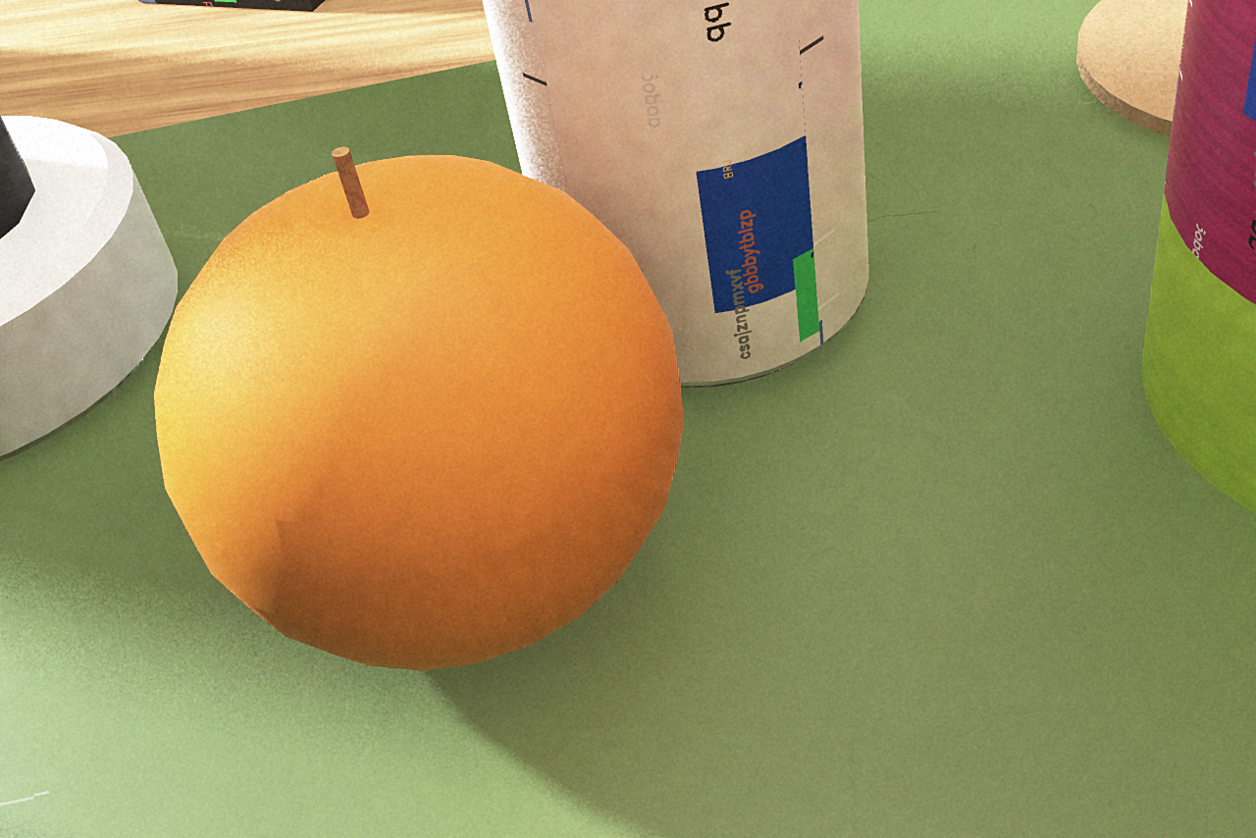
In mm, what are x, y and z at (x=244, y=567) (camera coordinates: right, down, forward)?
(-54, 21, 196)

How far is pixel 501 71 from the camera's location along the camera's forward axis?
0.248 m

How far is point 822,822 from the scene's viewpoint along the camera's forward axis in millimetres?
201

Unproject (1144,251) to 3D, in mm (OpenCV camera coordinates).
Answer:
(106, -34, 286)

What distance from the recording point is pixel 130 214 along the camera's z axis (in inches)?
11.75

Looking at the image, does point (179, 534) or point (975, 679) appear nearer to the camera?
point (975, 679)

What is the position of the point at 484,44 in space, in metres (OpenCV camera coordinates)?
(-0.041, -0.108, 0.403)

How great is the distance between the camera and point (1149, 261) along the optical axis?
28.3 centimetres

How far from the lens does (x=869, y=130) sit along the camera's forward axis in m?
0.334

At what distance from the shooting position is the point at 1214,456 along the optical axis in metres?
0.234

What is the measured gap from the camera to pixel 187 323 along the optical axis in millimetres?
200

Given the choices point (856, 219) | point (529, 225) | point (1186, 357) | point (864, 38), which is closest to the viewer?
point (529, 225)

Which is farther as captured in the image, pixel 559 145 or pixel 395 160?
pixel 559 145

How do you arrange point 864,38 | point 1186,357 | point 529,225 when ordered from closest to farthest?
point 529,225 → point 1186,357 → point 864,38

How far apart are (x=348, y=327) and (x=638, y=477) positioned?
0.154ft

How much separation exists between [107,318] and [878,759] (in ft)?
0.599

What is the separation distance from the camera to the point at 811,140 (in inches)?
9.52

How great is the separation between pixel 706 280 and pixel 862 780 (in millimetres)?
93

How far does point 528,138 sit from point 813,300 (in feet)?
0.201

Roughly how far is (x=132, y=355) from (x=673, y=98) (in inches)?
5.52

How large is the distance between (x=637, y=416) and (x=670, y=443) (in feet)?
0.042

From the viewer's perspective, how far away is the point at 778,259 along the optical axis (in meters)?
0.253
